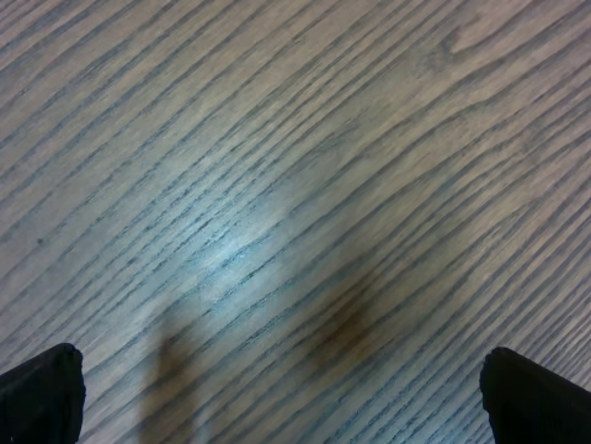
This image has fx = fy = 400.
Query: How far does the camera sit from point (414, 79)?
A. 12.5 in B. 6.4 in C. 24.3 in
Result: B
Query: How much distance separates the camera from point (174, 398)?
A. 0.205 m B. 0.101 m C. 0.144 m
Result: C
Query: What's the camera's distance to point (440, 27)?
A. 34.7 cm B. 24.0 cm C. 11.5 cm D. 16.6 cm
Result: D
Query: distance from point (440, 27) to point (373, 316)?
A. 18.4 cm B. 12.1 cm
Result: B
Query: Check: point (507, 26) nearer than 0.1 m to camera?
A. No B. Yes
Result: A
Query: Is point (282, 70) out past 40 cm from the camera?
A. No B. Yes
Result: A
